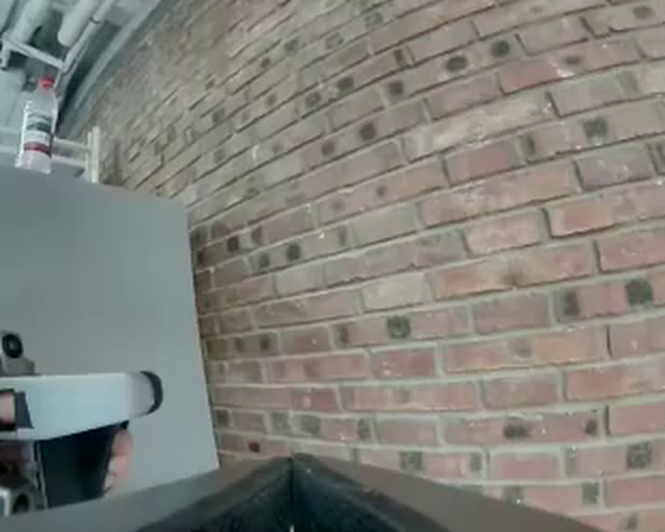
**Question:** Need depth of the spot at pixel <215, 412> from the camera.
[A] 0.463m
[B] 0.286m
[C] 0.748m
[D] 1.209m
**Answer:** C

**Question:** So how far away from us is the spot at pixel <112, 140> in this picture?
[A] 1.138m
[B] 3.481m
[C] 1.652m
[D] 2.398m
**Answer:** A

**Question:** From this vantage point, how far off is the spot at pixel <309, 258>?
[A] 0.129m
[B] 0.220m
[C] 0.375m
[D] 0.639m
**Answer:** D

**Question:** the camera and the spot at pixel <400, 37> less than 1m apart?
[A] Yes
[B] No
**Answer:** A

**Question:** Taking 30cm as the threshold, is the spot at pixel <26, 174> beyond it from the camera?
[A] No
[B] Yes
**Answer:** B

